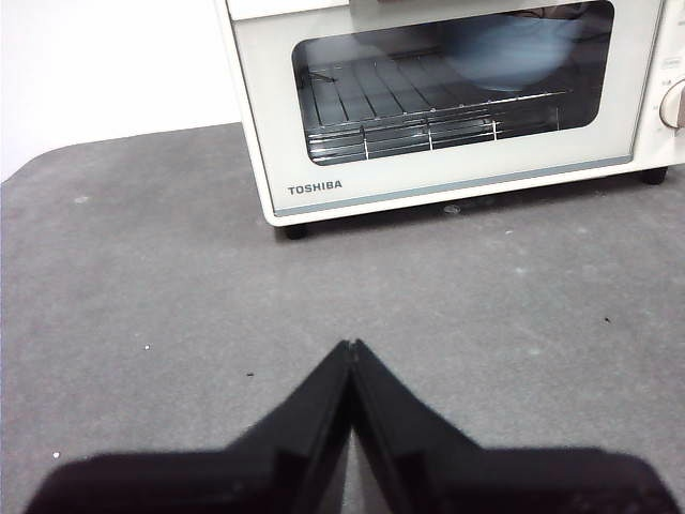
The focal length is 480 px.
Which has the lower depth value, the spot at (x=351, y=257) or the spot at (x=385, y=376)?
the spot at (x=385, y=376)
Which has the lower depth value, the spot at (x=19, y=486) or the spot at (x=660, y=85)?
the spot at (x=19, y=486)
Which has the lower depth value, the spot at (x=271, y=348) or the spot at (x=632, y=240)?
the spot at (x=271, y=348)
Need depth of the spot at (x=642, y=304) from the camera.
roughly 11.9 inches
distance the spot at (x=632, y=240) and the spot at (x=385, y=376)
roughly 12.8 inches
